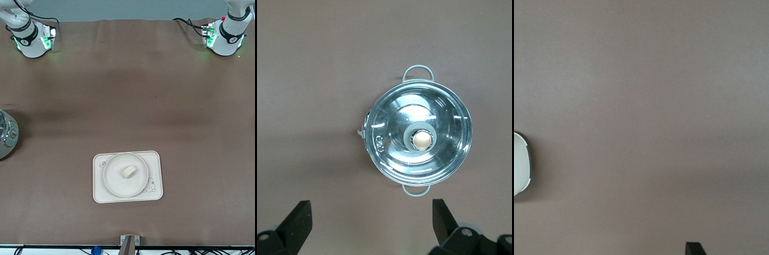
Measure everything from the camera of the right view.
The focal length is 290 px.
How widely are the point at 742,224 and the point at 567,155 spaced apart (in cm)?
40.8

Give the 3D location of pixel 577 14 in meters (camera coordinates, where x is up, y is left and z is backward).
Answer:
(0.225, 0.129, -0.592)

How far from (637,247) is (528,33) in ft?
1.679

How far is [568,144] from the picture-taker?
612 millimetres

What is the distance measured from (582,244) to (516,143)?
27.0cm

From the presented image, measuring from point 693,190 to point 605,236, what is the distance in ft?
0.718

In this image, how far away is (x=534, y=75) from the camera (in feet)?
1.958

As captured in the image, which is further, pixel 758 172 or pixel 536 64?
pixel 758 172

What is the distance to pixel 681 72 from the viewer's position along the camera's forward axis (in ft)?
2.009

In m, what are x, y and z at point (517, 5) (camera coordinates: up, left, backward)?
(0.244, 0.249, -0.584)

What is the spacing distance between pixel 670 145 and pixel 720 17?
27.1cm

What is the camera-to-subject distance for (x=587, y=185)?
62.1cm

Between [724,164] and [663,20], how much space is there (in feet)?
1.049

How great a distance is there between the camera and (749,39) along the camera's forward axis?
0.614 metres

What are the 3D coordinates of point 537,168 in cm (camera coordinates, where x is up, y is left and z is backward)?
(-9.0, 22.4, -61.3)

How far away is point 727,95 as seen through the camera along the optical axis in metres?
0.621

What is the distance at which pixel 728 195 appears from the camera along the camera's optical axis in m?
0.638

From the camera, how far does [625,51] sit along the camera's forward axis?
1.978ft

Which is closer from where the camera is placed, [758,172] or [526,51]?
[526,51]

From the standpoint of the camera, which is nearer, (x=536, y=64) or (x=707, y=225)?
(x=536, y=64)

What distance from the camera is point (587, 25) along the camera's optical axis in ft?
1.951
